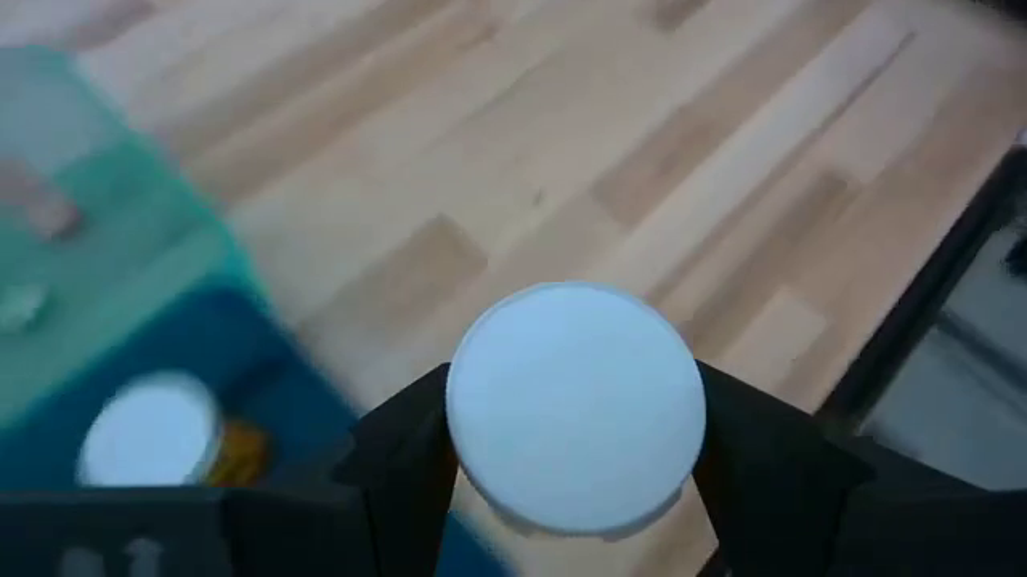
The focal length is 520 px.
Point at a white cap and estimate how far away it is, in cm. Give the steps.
Pixel: (575, 401)
Edges: (576, 282), (576, 534)
Apparent size = 534 - 282 = 252 px
Actual size ≈ 4.5 cm
Depth = focal length · actual size / apparent size = 520 · 4.5 / 252 = 9.3 cm
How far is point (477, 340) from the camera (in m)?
0.097
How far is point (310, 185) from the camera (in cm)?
32.3
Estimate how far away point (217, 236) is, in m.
0.305
